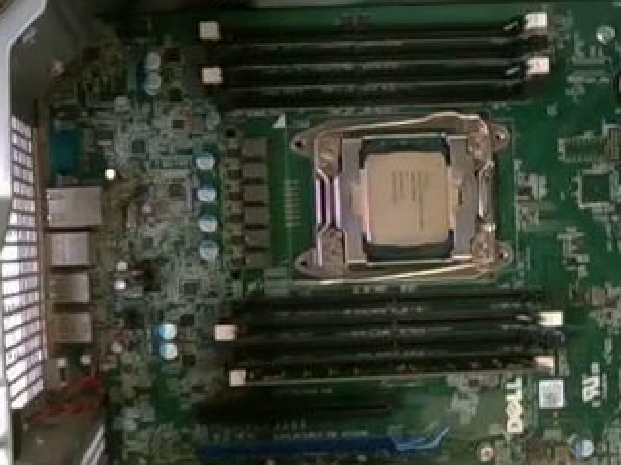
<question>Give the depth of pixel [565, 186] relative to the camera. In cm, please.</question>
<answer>37.7 cm</answer>
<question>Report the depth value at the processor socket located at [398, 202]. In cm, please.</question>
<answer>35.9 cm</answer>
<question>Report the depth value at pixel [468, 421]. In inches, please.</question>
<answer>14.6 in</answer>
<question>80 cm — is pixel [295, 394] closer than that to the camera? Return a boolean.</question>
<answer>true</answer>
